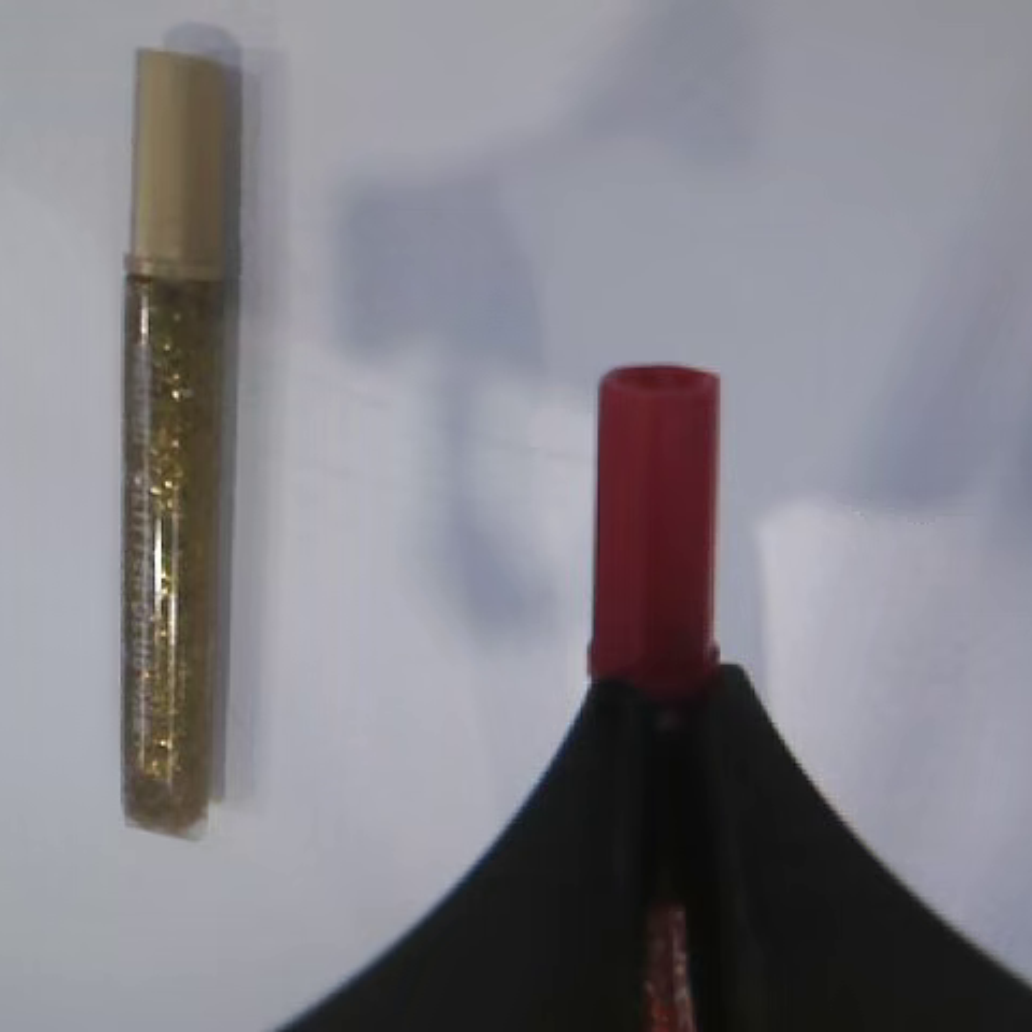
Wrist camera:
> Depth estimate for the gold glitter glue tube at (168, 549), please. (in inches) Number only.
6.7
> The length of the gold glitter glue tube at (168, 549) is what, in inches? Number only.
5.0
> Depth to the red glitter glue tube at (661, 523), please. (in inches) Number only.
3.9
